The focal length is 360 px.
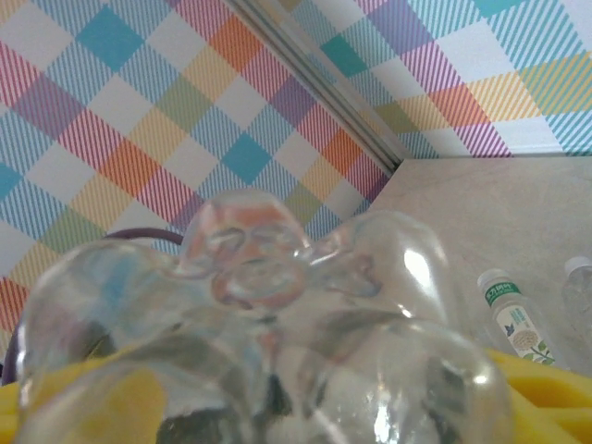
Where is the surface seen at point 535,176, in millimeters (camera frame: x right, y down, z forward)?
(386, -75, 571)

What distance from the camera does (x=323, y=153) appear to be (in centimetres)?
89.2

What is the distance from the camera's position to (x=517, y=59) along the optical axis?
483 millimetres

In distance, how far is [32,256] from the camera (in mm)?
685

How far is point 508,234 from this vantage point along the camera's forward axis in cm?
54.3

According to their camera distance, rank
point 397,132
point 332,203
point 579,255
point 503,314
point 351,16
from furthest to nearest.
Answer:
point 332,203, point 397,132, point 351,16, point 579,255, point 503,314

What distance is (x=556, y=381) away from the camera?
0.224ft

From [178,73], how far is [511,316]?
715 mm

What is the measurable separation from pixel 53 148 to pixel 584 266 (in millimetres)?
841

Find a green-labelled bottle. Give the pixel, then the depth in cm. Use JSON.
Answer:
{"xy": [511, 319], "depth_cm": 40.1}

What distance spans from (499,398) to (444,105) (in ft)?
2.228

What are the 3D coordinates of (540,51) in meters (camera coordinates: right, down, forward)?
(0.312, -0.216, 0.452)

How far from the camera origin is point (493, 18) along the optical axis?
45.5 cm

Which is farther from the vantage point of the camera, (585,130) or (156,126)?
(156,126)

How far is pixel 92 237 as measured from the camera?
2.362ft

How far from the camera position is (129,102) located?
0.714 meters

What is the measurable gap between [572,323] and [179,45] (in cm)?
79.3

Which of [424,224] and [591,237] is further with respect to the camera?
[424,224]
